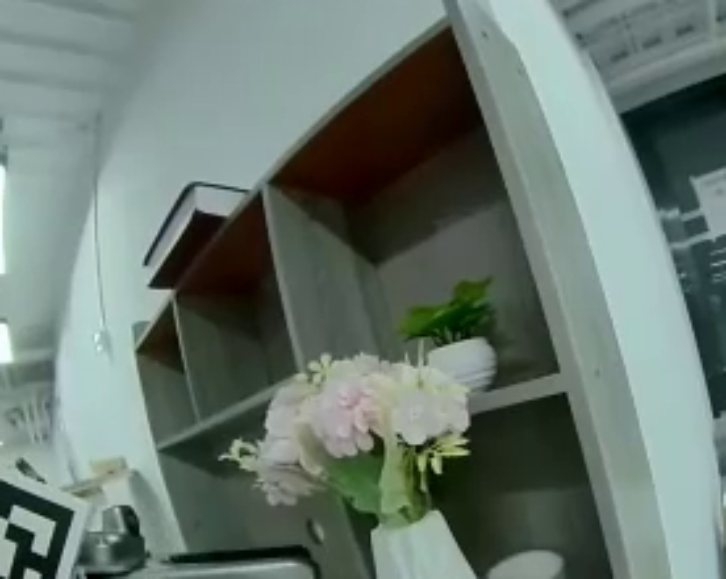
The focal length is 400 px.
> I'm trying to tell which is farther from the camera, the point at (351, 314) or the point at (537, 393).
The more distant is the point at (351, 314).
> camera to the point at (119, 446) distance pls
Somewhere near 182.3 centimeters.
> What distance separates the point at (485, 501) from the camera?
Close to 38.4 centimeters.
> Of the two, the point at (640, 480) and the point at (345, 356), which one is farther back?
The farther one is the point at (345, 356).
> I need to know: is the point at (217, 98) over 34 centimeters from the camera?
Yes.
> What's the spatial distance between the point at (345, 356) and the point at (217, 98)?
Approximately 62.6 centimeters.
